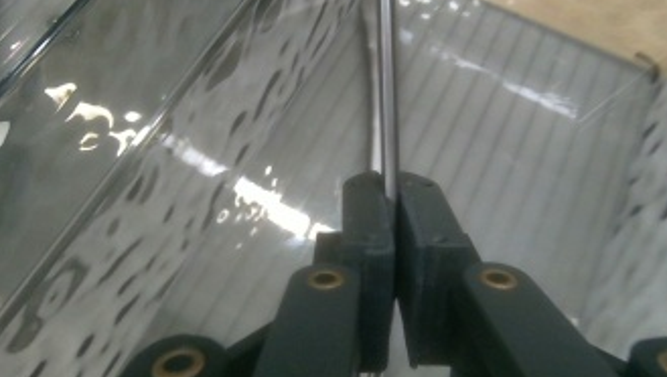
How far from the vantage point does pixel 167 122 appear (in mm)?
117

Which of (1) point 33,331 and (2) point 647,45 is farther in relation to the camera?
(2) point 647,45

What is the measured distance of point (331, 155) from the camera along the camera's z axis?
19.2 centimetres

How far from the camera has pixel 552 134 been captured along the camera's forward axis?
0.198 metres

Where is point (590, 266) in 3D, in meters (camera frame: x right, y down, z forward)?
(0.107, 0.032, 0.180)

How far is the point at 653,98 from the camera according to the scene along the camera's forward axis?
20.3 cm

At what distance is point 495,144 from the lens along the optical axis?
196 mm

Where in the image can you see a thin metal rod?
(386, 88)

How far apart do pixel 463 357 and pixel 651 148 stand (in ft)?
0.547

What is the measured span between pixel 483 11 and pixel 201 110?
15.9cm

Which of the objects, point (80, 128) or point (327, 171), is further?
point (327, 171)

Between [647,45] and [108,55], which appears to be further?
[647,45]

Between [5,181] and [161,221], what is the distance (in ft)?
0.141

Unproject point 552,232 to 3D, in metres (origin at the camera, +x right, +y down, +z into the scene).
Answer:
(0.093, 0.018, 0.184)

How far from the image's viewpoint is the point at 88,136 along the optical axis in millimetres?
149

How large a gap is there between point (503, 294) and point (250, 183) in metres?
0.137

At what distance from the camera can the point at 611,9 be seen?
0.198 meters

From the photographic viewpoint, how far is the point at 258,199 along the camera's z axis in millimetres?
185
